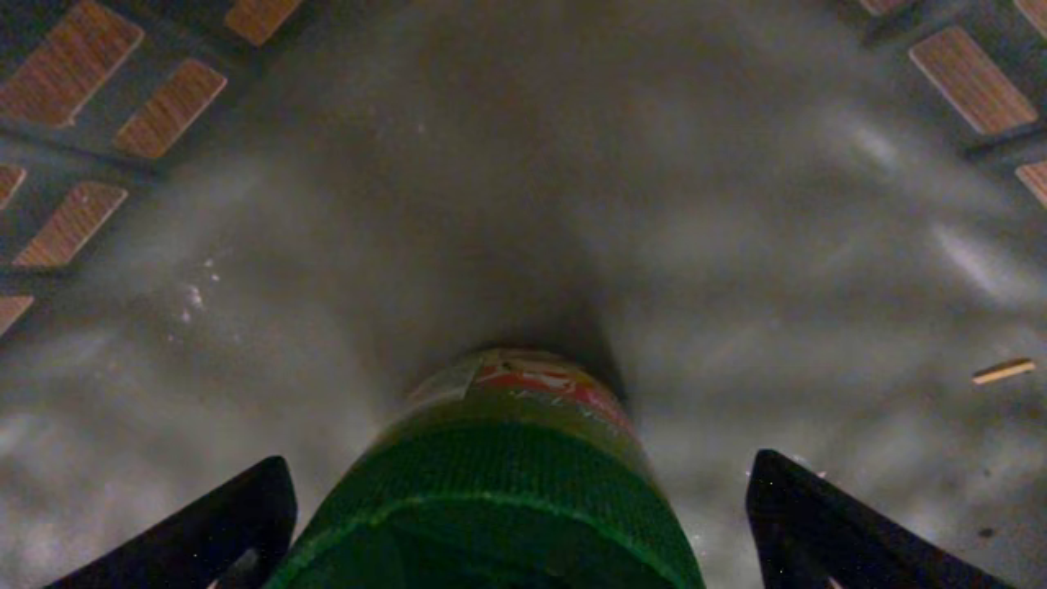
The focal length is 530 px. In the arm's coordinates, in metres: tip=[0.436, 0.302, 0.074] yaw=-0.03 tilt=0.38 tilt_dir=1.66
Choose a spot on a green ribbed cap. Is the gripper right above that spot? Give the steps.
Green ribbed cap: pixel (498, 508)
Where the gripper would land: (519, 483)
Offset right in the picture: about -0.001 m
Offset up in the picture: about 0.011 m (measured in the arm's xy plane; from this camera angle, the point appears below the landing spot)
Picture right, in the arm's axes = (cos(yaw), sin(yaw)) = (cos(-0.03), sin(-0.03)) = (1.000, -0.030)
Picture up, in the arm's axes = (-sin(yaw), cos(yaw)) = (0.030, 1.000)
Move = offset right * picture right + offset up * picture up = -0.001 * (1.000, -0.030) + 0.011 * (0.030, 1.000) = (-0.001, 0.011) m
Goal = tip + move = (0.436, 0.302) + (-0.001, 0.011) = (0.435, 0.313) m
Distance to move = sqrt((-0.001)^2 + 0.011^2) = 0.011 m
Lined up (within 0.02 m)? 0.011 < 0.02, so yes
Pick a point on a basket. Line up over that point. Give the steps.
Basket: pixel (738, 213)
Where the gripper would land: (519, 483)
Offset right in the picture: about 0.053 m
Offset up in the picture: about 0.053 m
Picture right, in the arm's axes = (cos(yaw), sin(yaw)) = (cos(-0.03), sin(-0.03)) = (1.000, -0.030)
Picture up, in the arm's axes = (-sin(yaw), cos(yaw)) = (0.030, 1.000)
Move = offset right * picture right + offset up * picture up = 0.053 * (1.000, -0.030) + 0.053 * (0.030, 1.000) = (0.055, 0.051) m
Goal = tip + move = (0.436, 0.302) + (0.055, 0.051) = (0.491, 0.353) m
Distance to move = sqrt(0.055^2 + 0.051^2) = 0.075 m
Lined up to begin with (within 0.02 m)? 0.075 >= 0.02, so no
